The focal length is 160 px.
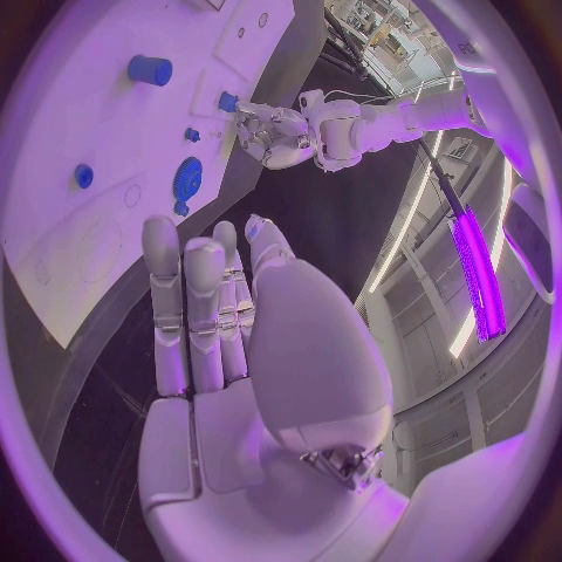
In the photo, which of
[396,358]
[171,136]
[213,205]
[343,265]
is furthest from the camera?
[396,358]

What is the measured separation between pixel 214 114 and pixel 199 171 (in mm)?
79

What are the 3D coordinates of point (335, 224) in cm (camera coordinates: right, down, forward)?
(39.0, -29.1, 95.8)

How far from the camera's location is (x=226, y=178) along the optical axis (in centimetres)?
38.6

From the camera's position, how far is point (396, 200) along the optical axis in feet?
2.86

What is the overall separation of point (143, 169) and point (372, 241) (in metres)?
1.24

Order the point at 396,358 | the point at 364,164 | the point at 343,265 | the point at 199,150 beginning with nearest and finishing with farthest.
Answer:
the point at 199,150, the point at 364,164, the point at 343,265, the point at 396,358

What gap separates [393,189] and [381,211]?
0.16 m

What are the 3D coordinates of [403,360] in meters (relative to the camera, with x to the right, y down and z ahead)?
(1.791, 0.894, 1.678)

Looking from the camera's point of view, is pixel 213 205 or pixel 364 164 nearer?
pixel 213 205

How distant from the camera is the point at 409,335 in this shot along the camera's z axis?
1862 mm

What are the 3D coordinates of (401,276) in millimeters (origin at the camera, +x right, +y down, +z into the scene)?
(2377, -50, 2438)

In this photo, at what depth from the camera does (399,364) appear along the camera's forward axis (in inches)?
62.17

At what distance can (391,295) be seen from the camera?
254.9 centimetres

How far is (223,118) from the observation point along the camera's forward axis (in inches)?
8.11

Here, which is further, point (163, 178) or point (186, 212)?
point (186, 212)

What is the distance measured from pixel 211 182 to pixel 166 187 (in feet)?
0.49

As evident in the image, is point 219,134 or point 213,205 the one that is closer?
point 219,134

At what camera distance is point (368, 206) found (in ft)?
2.96

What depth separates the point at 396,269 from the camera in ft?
8.31

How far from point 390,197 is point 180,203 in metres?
1.20

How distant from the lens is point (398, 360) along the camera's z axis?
5.325 ft
